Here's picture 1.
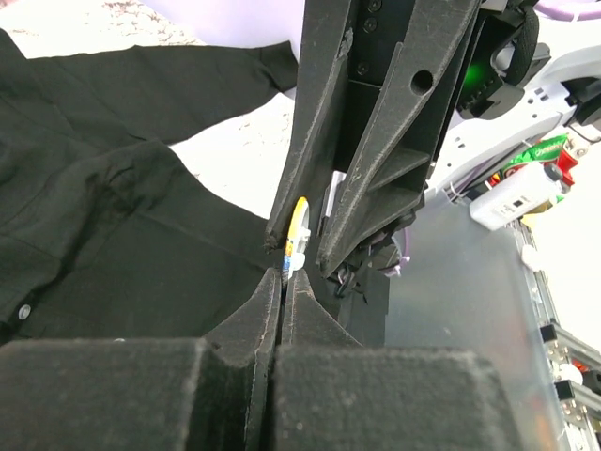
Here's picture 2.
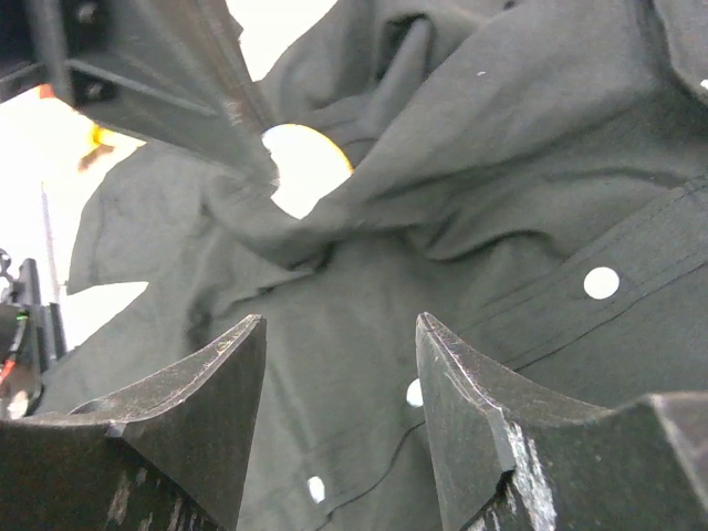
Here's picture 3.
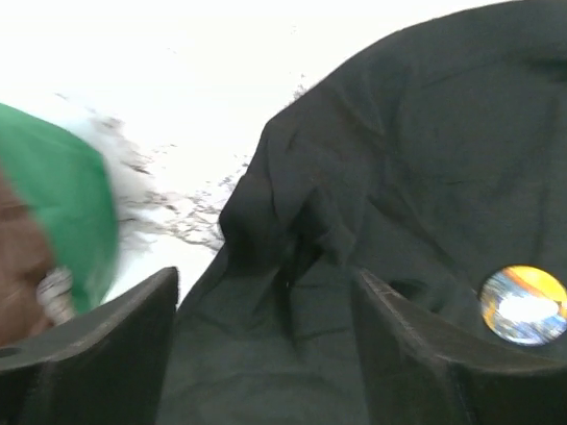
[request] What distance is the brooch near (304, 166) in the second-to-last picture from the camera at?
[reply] 16.2 centimetres
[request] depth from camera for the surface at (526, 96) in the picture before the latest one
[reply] 17.0 centimetres
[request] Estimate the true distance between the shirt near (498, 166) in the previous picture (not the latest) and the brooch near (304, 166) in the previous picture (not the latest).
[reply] 7.9 centimetres
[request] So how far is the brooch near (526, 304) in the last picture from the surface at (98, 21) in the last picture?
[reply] 29.2 centimetres
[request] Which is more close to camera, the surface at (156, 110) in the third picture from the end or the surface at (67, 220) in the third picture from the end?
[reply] the surface at (67, 220) in the third picture from the end
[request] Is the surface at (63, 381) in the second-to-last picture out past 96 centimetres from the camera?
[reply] no
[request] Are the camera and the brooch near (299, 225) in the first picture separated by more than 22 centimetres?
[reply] no
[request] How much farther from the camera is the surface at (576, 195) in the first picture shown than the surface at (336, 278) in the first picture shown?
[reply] 74.9 centimetres
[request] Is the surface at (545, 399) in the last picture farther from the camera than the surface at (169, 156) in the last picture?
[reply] no
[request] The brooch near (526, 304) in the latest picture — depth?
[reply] 23.4 centimetres
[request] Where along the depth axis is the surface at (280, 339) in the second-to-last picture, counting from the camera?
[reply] 25.5 centimetres
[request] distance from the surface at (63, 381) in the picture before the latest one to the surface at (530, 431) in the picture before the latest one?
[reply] 45.2 centimetres
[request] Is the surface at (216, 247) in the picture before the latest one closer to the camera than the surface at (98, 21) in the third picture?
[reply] no
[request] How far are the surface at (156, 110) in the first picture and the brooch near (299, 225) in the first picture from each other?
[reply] 44.2 centimetres
